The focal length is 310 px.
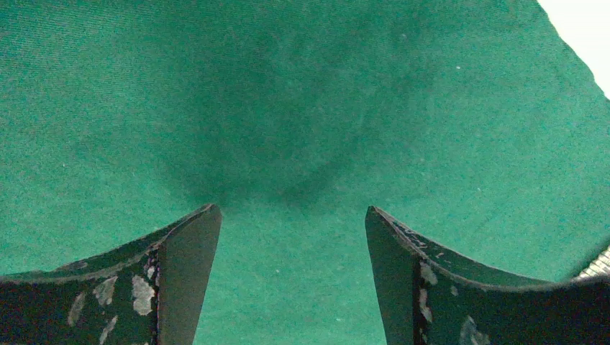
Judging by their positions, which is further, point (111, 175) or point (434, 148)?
point (434, 148)

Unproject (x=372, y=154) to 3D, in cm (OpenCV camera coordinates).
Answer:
(3.8, -1.1, 17.2)

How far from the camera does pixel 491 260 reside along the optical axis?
0.231 m

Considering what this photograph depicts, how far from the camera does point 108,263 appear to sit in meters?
0.078

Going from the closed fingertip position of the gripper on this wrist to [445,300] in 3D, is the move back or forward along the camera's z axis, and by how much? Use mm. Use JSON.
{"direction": "back", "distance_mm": 85}

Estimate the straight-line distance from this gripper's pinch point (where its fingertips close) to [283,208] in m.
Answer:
0.024

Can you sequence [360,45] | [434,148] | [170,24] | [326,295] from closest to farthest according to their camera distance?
[170,24], [360,45], [434,148], [326,295]

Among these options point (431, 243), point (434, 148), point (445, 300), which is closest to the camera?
point (445, 300)

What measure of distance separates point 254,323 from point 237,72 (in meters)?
0.157

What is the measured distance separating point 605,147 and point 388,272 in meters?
0.211

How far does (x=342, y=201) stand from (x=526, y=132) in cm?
12.3

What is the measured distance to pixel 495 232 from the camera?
0.719ft

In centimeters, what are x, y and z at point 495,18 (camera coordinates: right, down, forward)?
(9.7, -7.9, 15.6)

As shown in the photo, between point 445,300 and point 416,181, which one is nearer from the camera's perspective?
point 445,300

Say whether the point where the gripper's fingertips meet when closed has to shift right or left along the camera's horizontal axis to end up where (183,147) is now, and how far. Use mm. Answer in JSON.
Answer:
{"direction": "left", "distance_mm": 52}

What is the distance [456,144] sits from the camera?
0.181 m

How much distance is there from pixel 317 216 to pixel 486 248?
0.135 m

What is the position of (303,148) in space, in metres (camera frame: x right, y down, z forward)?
(0.000, -0.014, 0.161)

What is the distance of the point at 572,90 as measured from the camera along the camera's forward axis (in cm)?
18.4

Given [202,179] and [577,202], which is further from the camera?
[577,202]

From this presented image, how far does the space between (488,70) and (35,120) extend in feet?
0.718

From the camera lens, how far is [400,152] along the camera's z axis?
0.574 ft

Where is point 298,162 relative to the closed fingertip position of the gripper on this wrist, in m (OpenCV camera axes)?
(0.003, -0.024, 0.015)

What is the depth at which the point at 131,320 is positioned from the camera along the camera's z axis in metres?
0.074

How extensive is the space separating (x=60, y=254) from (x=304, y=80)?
0.150 metres

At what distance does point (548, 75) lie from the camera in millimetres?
176

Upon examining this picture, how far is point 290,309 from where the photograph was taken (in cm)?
20.5
